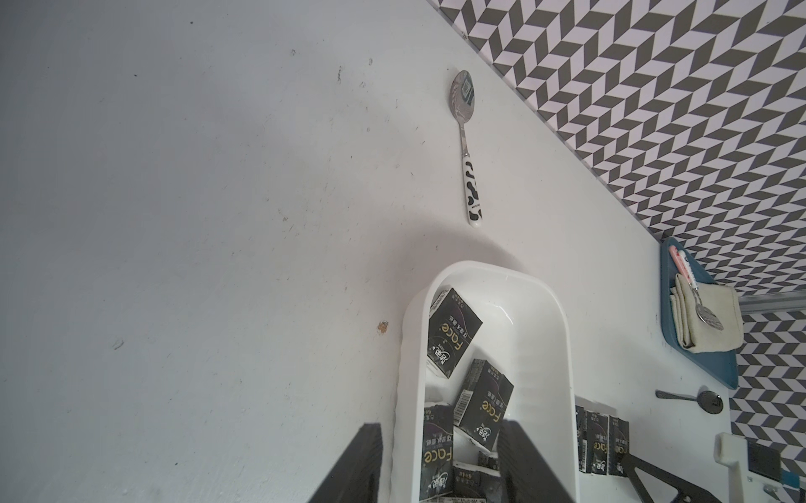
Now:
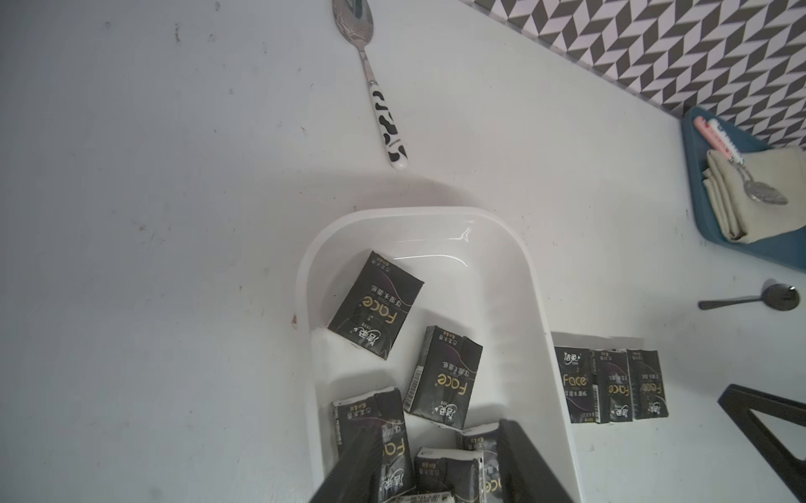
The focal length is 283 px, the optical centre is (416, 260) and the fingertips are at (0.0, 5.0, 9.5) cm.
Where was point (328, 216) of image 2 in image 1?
[419, 248]
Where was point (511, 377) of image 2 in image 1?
[528, 417]
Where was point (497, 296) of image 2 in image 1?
[529, 348]
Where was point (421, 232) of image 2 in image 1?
[493, 284]
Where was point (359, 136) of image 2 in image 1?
[448, 191]
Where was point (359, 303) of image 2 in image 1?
[439, 327]
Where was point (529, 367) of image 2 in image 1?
[549, 412]
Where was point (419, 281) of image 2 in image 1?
[480, 321]
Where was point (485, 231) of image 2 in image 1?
[536, 296]
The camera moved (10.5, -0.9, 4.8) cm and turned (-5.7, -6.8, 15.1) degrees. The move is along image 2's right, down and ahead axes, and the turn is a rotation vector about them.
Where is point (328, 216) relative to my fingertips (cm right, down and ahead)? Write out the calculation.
In image 1: (419, 248)
Lens distortion: small
With the camera's turn undone = (419, 248) rotated by (5.7, 6.8, -15.1) degrees = (446, 215)
Shift in x = 446 - 328 = 118 px
Pixels from centre = 446 - 416 = 30 px
Depth = (focal length · move right - pixels from centre · move ahead) / shift = (283 · 10.5 - 30 · 4.8) / 118 = (2971.5 - 144) / 118 = 2827.5 / 118 = 24.0 cm
Right of the camera ≈ -7.5 cm
Down from the camera ≈ -3.5 cm
Offset = (right, down, depth) - fingertips = (-7.5, -3.5, 24.0) - (0.0, 5.0, 9.5) = (-7.5, -8.5, 14.5) cm
Between the fingers? no
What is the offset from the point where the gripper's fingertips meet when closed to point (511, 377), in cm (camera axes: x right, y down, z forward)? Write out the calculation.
In image 1: (528, 417)
Lens distortion: small
With the camera's turn undone = (528, 417) rotated by (5.7, 6.8, -15.1) degrees = (598, 352)
Shift in x = 598 - 511 = 87 px
Pixels from centre = 598 - 416 = 182 px
Depth = (focal length · move right - pixels from centre · move ahead) / shift = (283 · 10.5 - 182 · 4.8) / 87 = (2971.5 - 873.6) / 87 = 2097.9 / 87 = 24.1 cm
Right of the camera ≈ 8.0 cm
Down from the camera ≈ 9.3 cm
Offset = (right, down, depth) - fingertips = (8.0, 9.3, 24.1) - (0.0, 5.0, 9.5) = (8.0, 4.3, 14.6) cm
Between the fingers? no
